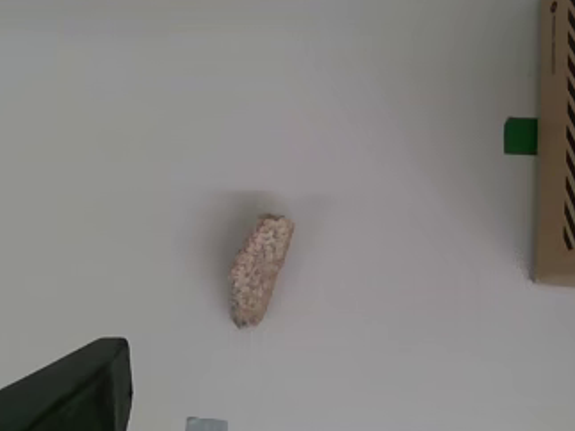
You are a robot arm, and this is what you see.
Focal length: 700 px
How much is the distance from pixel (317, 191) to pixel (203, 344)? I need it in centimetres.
11.6 cm.
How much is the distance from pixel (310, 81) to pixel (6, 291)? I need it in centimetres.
22.1 cm.
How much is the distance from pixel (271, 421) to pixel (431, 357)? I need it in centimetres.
10.8 cm.
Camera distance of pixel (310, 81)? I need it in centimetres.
44.3 cm.
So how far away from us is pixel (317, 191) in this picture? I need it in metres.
0.436 m.
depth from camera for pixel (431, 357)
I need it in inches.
17.1 in.
